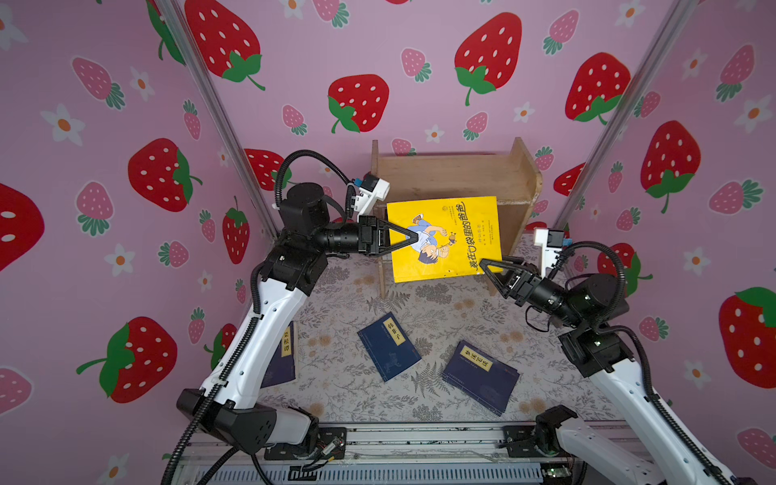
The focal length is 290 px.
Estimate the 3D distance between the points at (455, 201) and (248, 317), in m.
0.395
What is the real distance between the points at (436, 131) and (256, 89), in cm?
55.0
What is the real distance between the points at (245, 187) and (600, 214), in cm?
125.8
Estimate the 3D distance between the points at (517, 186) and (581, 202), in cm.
53.6
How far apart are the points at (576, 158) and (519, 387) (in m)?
0.790
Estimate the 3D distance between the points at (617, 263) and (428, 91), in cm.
70.6
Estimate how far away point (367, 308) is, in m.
1.013
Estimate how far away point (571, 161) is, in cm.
103.4
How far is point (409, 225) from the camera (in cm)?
53.3
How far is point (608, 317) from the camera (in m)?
0.448
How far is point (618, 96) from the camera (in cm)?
87.5
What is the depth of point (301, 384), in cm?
85.5
